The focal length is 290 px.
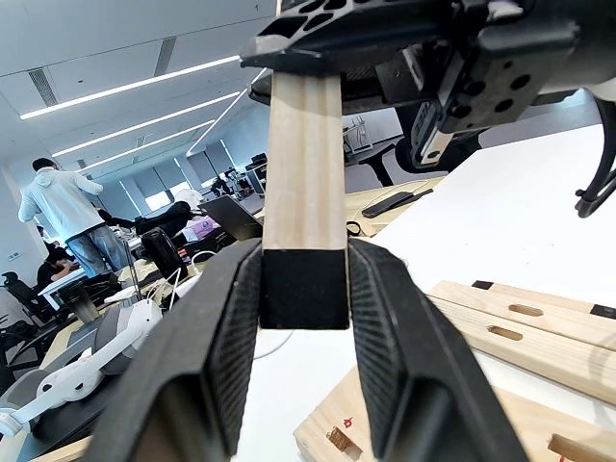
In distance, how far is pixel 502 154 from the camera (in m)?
0.858

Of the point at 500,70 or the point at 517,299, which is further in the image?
the point at 517,299

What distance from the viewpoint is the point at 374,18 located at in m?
0.115

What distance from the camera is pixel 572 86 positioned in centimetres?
13.1

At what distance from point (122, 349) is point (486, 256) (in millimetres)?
629

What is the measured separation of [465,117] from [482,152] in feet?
3.297

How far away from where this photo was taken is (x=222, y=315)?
2.45 inches

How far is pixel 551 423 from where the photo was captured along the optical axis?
0.198 m

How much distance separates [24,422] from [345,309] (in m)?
0.648

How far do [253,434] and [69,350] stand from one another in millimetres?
571

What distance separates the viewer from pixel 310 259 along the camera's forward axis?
9.5cm

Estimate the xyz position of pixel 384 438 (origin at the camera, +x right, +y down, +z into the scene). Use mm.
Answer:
(16, 42, 61)

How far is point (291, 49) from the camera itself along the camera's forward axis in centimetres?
11.5

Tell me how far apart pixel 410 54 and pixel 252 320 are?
5.56 inches

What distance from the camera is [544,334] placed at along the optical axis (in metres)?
0.262

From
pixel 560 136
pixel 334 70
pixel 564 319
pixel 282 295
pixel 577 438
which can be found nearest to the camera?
pixel 282 295

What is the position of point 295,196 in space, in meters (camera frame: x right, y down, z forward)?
(-0.004, -0.015, 0.103)

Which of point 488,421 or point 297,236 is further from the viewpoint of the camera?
point 297,236

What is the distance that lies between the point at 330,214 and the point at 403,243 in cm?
53.6

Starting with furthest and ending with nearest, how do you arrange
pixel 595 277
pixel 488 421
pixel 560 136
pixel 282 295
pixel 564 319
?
1. pixel 560 136
2. pixel 595 277
3. pixel 564 319
4. pixel 282 295
5. pixel 488 421

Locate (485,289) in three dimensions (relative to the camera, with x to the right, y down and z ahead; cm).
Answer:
(22.1, 6.3, 35.9)

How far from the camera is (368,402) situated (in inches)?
2.81
